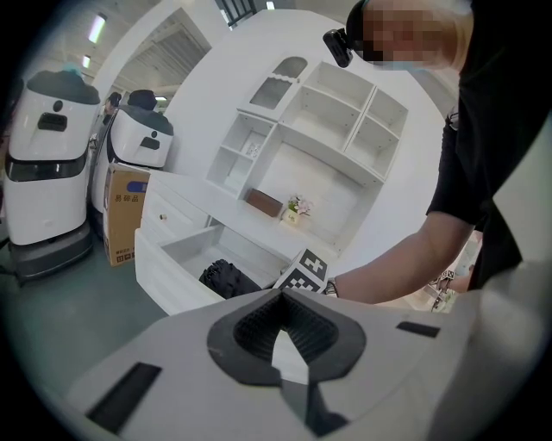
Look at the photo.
the spot at [193, 210] vs the umbrella at [227, 278] nearer: umbrella at [227, 278]
range to the spot at [304, 139] (cm): 69
the umbrella at [227, 278] distance from the spot at [273, 241] (cm): 21
